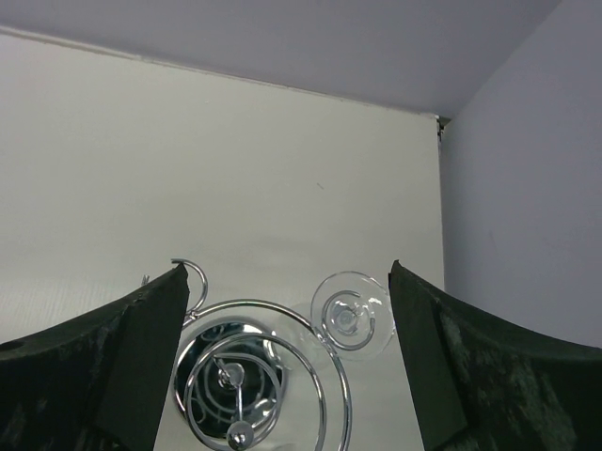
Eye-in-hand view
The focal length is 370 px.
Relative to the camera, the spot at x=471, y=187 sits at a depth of 59cm.
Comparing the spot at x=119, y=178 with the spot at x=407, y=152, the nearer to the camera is the spot at x=119, y=178.
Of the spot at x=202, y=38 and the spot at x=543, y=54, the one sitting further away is the spot at x=202, y=38.
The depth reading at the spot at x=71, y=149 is 53cm.
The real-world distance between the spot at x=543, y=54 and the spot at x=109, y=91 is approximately 63cm.
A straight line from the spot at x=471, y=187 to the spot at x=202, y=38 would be 48cm long.
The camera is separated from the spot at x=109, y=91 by 58cm.
